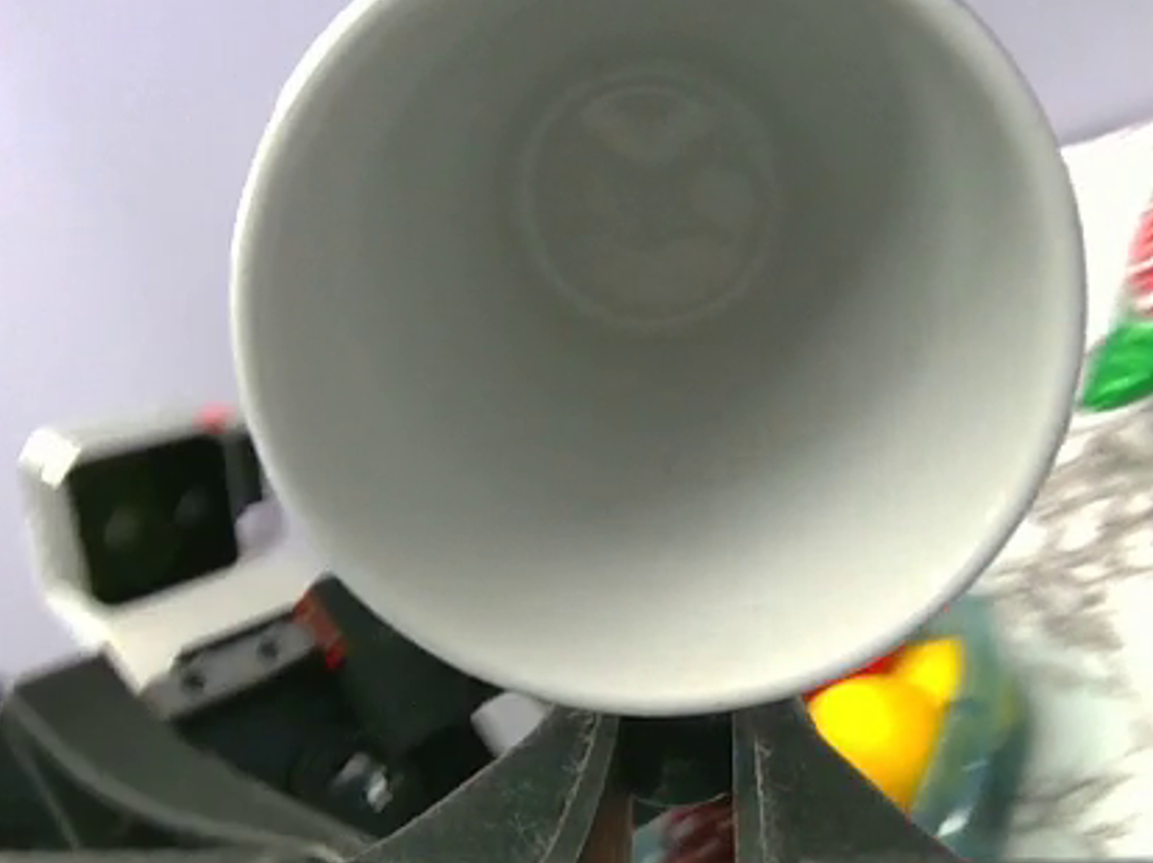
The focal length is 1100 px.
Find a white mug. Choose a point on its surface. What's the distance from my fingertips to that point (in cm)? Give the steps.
Where the fingertips would meet: at (689, 674), depth ≈ 14.9 cm
White mug: at (661, 271), depth ≈ 13.5 cm
Ahead = object depth - fingertip depth = 13.5 - 14.9 = -1.4 cm
Right of the fingertips ≈ -0.3 cm
Down from the fingertips ≈ -5.1 cm
Total distance = √(ahead² + right² + down²) = √((-1.4)² + (-0.3)² + (-5.1)²) = 5.3 cm
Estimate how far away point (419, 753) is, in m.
0.278
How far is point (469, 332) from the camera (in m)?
0.116
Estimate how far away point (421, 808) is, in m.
0.275
